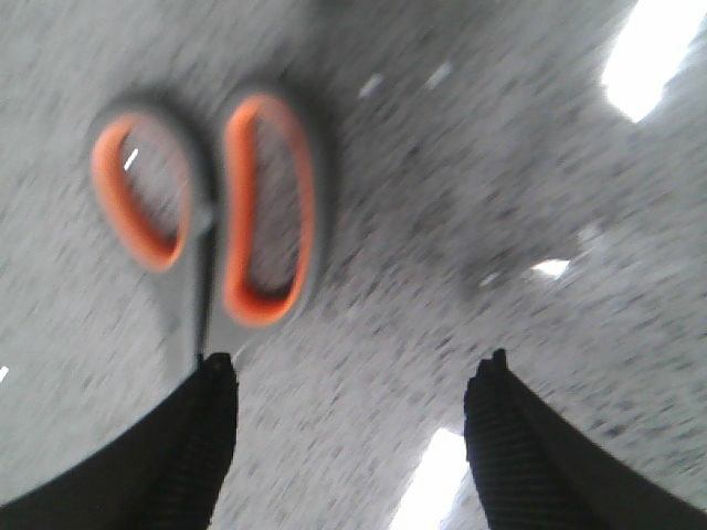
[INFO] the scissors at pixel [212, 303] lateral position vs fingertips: 4.5 cm to the left.
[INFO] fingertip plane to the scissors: 6.5 cm.
